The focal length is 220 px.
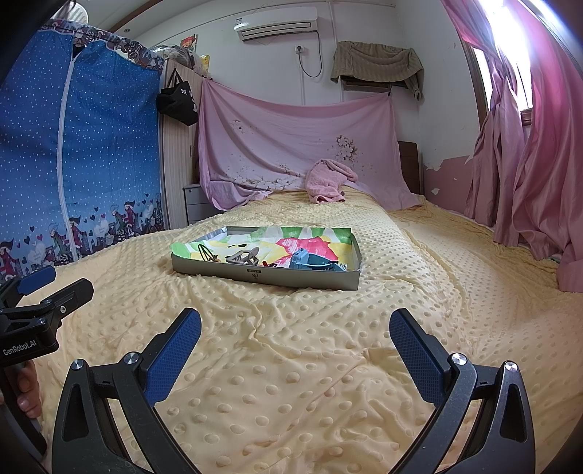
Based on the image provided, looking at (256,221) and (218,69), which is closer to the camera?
(256,221)

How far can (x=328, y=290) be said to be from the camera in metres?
0.333

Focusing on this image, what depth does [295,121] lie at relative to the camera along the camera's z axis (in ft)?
5.508

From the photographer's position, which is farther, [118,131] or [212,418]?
[118,131]

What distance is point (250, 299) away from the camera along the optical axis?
0.304 m

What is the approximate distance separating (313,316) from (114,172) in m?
1.172

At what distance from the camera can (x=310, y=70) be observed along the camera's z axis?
156.4 cm

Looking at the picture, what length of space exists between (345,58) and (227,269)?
6.556 feet

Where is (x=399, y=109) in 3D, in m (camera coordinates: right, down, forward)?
(0.942, -1.202, 1.549)

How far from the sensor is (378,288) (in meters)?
0.331

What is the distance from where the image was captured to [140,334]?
219 mm

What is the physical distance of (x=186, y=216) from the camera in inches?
63.27

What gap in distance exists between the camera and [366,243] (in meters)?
0.552

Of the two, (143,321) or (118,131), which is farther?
(118,131)

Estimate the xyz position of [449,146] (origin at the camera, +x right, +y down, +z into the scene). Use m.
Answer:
(1.075, -0.689, 1.152)

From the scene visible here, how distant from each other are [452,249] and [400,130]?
56.97 inches

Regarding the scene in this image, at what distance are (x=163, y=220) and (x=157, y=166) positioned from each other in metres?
0.371

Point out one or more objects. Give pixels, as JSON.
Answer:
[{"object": "tan clip", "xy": [244, 256]}]
